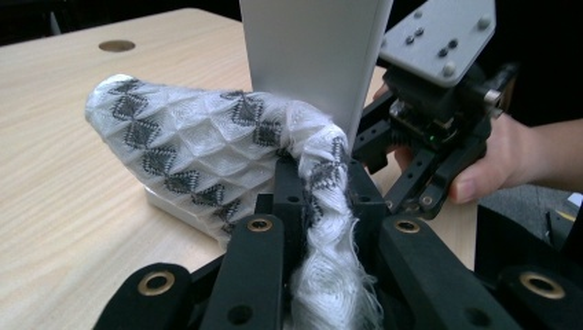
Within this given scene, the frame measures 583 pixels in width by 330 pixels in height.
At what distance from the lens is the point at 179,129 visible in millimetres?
111

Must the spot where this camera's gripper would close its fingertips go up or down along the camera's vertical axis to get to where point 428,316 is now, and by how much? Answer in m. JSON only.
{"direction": "down", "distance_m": 0.020}

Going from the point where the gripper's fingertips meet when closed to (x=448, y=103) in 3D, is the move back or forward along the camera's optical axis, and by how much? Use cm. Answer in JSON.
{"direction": "forward", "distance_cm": 6.0}

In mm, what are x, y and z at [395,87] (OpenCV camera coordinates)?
(64, -47, 181)

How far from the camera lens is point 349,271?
0.241 ft

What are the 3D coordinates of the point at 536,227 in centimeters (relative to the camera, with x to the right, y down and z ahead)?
(102.1, 26.2, 122.0)

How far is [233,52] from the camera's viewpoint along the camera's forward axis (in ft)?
1.60

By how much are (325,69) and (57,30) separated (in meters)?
1.80

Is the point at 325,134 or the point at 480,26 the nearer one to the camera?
the point at 325,134

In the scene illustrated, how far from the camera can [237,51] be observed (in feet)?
1.62

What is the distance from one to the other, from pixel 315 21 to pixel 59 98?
0.35m

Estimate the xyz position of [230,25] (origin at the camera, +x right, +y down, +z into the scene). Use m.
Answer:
(-0.118, -0.275, 0.588)

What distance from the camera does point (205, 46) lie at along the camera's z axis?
492mm

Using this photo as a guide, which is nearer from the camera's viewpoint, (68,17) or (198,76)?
(198,76)

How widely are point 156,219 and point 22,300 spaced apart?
3.26 inches

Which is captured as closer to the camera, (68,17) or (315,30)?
(315,30)

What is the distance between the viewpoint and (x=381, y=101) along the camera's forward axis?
22.3cm

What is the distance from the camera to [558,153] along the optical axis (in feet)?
0.76

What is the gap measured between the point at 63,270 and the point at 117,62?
317mm

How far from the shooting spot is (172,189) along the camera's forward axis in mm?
123

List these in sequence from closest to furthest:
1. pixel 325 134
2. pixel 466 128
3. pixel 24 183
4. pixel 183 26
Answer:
1. pixel 325 134
2. pixel 466 128
3. pixel 24 183
4. pixel 183 26

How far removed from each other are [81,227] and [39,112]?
0.565 feet

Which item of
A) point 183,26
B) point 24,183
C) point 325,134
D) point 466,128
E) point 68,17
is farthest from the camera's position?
point 68,17

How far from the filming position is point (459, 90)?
167 millimetres

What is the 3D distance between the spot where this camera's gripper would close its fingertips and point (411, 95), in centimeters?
10.0

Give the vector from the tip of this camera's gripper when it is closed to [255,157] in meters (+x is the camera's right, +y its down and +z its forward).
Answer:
(-0.024, -0.009, 0.000)

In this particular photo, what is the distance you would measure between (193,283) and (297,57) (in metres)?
0.07
